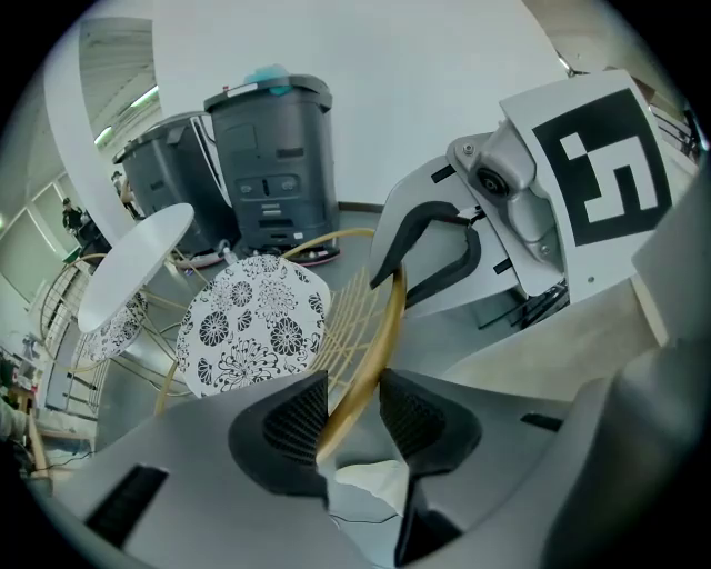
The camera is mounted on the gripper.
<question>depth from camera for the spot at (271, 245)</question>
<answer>Approx. 101.8cm.</answer>
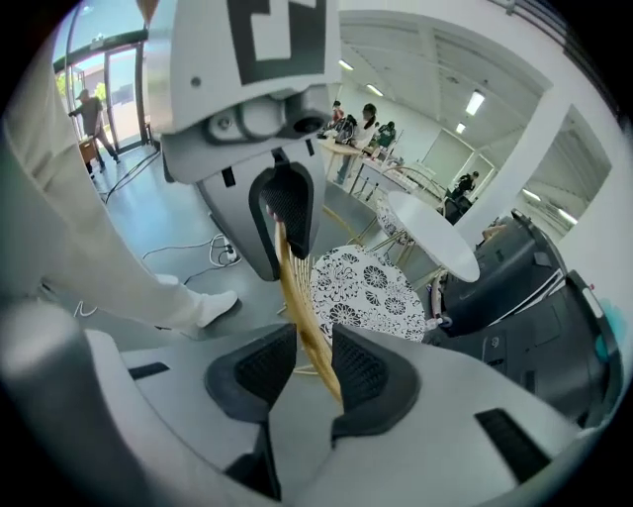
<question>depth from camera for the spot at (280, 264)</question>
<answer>Approx. 13.6cm.</answer>
